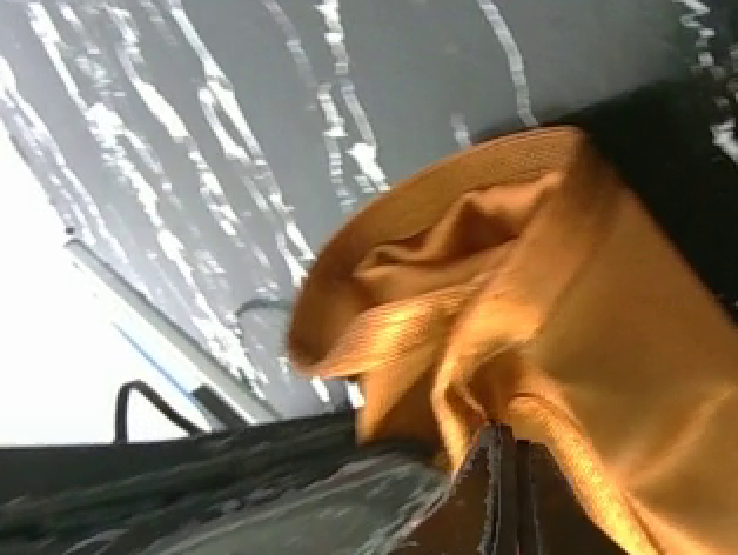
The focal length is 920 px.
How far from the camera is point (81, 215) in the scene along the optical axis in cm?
56.8

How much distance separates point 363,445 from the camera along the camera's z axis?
152 millimetres

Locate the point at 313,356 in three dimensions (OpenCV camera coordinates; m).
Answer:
(-0.009, 0.014, 0.159)

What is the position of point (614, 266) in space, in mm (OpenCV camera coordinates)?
(35, -2, 128)

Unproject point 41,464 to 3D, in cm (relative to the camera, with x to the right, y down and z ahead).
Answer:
(-5.0, 2.9, 15.1)

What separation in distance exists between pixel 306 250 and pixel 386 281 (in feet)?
0.379

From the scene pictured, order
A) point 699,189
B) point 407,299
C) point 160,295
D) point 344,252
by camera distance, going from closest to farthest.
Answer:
point 699,189
point 407,299
point 344,252
point 160,295

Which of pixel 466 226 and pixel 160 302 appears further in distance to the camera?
pixel 160 302

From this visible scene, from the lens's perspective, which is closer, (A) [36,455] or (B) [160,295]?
(A) [36,455]

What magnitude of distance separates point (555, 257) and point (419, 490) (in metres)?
0.048

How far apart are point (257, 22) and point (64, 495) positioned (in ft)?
0.374

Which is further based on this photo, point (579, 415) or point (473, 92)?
point (473, 92)

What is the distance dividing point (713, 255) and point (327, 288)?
0.226 ft

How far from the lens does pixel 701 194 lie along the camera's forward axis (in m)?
0.123

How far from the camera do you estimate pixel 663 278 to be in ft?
0.419

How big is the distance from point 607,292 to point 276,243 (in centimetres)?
18.1

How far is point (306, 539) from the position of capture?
15.0 centimetres

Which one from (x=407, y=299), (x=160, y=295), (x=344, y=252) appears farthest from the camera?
(x=160, y=295)

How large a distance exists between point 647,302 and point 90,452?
3.54 inches

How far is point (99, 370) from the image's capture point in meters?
0.789

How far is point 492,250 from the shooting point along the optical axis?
15.1cm

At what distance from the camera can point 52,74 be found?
0.411 meters

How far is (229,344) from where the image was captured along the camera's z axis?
0.448m
